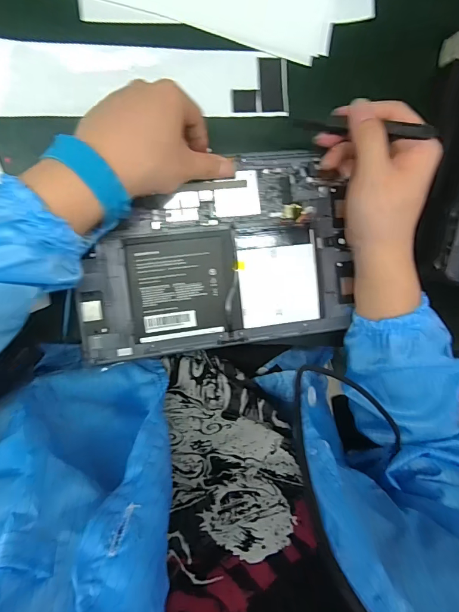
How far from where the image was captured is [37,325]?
32.2cm

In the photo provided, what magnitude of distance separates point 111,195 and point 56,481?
0.556ft

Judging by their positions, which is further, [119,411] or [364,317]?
[364,317]

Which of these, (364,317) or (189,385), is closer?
(364,317)

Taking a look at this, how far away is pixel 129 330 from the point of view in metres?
0.323

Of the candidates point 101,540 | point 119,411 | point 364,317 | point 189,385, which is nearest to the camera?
point 101,540

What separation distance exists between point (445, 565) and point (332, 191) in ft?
0.948

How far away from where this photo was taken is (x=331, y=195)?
0.346 metres

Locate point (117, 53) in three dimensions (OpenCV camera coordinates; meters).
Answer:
(-0.099, -0.224, 0.329)

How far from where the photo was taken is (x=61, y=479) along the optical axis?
19.1cm

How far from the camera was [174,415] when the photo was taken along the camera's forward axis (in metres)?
0.333

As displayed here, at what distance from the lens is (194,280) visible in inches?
12.95

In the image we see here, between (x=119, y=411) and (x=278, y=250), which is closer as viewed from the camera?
(x=119, y=411)

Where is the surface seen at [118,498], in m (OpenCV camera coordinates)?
(-0.058, 0.101, 0.195)

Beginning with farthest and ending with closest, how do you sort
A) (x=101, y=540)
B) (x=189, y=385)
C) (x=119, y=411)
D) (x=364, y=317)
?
(x=189, y=385) → (x=364, y=317) → (x=119, y=411) → (x=101, y=540)

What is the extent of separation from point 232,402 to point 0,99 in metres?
0.336

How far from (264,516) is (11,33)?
412 millimetres

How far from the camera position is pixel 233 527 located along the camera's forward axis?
8.27 inches

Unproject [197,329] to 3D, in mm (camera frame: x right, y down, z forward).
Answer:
(-29, 21, 335)

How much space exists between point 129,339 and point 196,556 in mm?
179

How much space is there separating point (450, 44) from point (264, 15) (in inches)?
7.26

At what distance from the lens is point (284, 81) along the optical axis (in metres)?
0.354

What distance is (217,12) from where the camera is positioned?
13.86 inches
